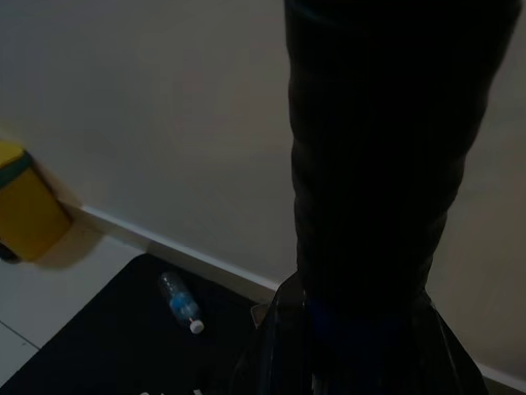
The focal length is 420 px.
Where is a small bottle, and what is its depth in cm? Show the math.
Pixel: (176, 293)
Opposite edges: (170, 309), (191, 296)
Apparent size = sqrt((191 - 170)^2 + (309 - 296)^2) = 25 px
Physical size: about 5.5 cm
Depth = focal length * physical size / apparent size = 420 * 5.5 / 25 = 92.4 cm
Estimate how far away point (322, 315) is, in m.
0.07
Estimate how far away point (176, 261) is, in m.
1.11
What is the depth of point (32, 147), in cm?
109.5
